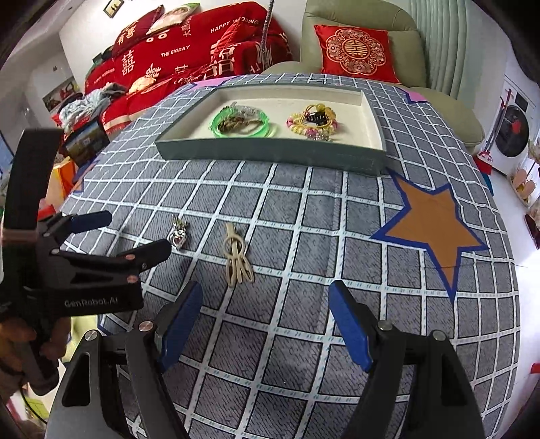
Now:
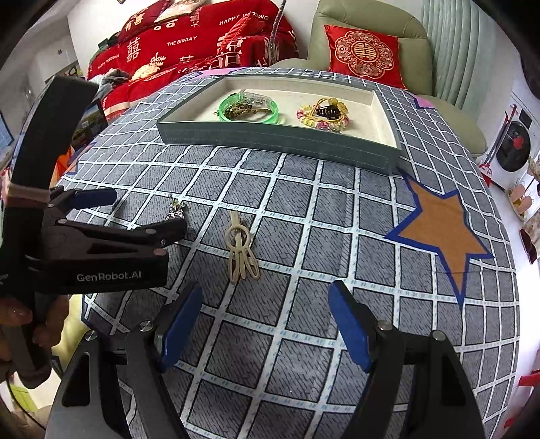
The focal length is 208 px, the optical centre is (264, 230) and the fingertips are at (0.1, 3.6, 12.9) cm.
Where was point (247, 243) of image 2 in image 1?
[242, 251]
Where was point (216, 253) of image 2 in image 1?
[215, 261]
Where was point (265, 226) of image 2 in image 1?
[258, 234]
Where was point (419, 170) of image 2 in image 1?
[408, 168]
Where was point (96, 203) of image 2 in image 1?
[94, 226]
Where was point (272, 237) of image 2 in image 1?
[265, 244]
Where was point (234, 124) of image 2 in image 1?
[226, 139]
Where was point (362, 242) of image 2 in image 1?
[349, 243]
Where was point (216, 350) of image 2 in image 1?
[217, 346]
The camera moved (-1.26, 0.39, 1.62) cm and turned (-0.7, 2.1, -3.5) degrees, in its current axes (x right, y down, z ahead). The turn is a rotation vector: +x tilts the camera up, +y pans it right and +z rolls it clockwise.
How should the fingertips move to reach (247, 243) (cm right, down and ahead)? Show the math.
In image 1: (242, 251)
Lens distortion: small
Without the rotation = (242, 251) rotated by (0.7, -2.1, 3.5) degrees = (233, 247)
Shift in x = 233 - 247 = -14 px
Pixels from centre = 233 - 264 = -31 px
Depth = (focal length · move right - pixels from centre · move ahead) / shift = (208 · (-1.26) - (-31) · 1.62) / (-14) = (-262.08 - (-50.22)) / (-14) = -211.86 / (-14) = 15.1 cm
Right of the camera = (x - centre x) · depth / focal length = (247 - 264) · 15.1 / 208 = -1.2 cm
Down from the camera = (y - centre y) · depth / focal length = (243 - 230) · 15.1 / 208 = 0.9 cm
Offset = (right, down, depth) - fingertips = (-1.2, 0.9, 15.1) - (0.1, 3.6, 12.9) = (-1.3, -2.7, 2.2) cm
Between the fingers? no
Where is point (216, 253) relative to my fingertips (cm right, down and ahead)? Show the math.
In image 1: (215, 261)
Lens distortion: too large to triangulate
Depth ≈ 15.1 cm
Right of the camera = (x - centre x) · depth / focal length = (216 - 264) · 15.1 / 208 = -3.5 cm
Down from the camera = (y - centre y) · depth / focal length = (253 - 230) · 15.1 / 208 = 1.7 cm
Offset = (right, down, depth) - fingertips = (-3.5, 1.7, 15.1) - (0.1, 3.6, 12.9) = (-3.6, -1.9, 2.2) cm
Between the fingers? no
